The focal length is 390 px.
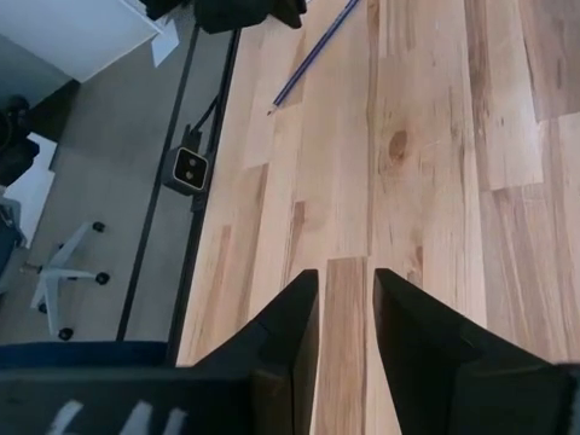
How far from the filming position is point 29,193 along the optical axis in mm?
3194

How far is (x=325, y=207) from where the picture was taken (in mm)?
379

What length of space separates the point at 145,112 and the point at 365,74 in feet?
8.610

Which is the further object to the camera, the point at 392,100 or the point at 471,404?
the point at 392,100

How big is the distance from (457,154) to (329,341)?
0.615 ft

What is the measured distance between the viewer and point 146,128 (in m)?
2.644

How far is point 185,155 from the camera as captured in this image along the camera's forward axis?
48.4 cm

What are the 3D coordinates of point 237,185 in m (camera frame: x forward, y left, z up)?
(0.471, 0.061, 0.038)

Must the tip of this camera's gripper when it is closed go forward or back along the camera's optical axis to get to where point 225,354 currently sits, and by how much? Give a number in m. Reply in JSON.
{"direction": "back", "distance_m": 0.046}

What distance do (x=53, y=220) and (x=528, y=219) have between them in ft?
11.136

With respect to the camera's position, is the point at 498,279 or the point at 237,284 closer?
the point at 498,279

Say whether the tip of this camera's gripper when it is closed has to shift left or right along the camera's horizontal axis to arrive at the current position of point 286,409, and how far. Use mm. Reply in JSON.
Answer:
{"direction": "left", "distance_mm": 17}

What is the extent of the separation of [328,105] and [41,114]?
4.248m

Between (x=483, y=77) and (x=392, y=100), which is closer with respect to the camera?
(x=483, y=77)

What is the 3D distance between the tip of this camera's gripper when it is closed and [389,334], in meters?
0.022

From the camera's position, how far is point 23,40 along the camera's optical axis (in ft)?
10.964

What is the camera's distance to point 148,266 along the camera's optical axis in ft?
6.786

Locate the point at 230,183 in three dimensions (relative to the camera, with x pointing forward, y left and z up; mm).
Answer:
(481, 71, 42)

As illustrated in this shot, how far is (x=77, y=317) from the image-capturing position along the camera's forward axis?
2.317m

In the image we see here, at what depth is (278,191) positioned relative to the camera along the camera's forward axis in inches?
16.72

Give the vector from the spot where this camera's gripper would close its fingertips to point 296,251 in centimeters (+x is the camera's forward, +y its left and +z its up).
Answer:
(27.2, 1.0, -1.4)

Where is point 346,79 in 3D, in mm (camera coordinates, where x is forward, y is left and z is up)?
(422, -61, 150)

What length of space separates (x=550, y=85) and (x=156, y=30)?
11.156ft

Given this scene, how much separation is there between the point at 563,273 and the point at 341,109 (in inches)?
10.13

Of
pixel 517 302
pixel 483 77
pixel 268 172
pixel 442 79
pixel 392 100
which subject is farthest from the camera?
pixel 268 172

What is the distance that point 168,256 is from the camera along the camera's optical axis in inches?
78.24

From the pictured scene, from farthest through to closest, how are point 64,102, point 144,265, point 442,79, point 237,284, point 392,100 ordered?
point 64,102 → point 144,265 → point 237,284 → point 392,100 → point 442,79
